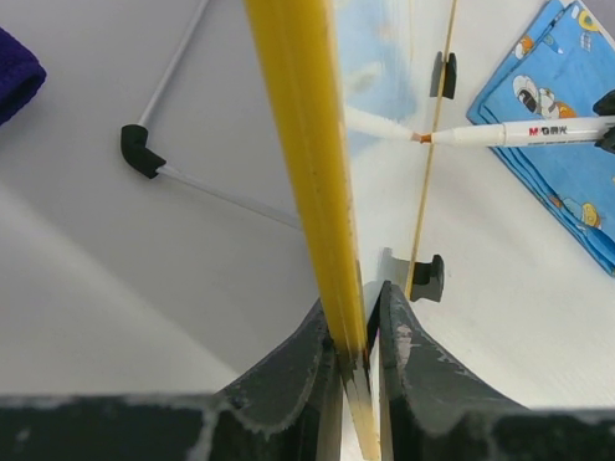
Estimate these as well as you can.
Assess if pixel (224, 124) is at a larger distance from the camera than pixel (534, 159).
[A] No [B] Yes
[A]
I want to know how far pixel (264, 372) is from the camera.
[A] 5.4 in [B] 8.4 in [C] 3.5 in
[C]
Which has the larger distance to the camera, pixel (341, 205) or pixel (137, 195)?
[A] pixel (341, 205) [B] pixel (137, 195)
[B]
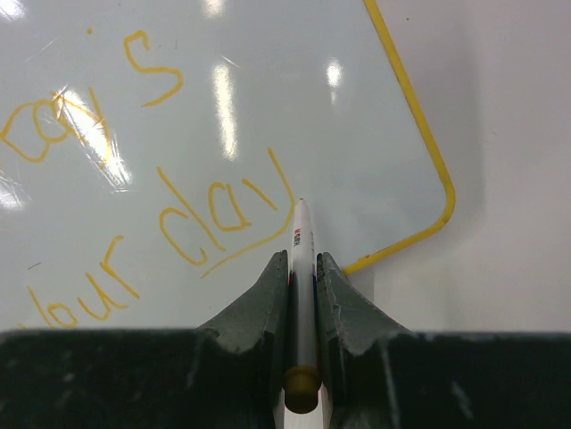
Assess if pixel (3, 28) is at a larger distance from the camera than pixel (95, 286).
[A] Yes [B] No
[B]
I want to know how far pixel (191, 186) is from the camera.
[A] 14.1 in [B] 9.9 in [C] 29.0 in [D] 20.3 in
[B]
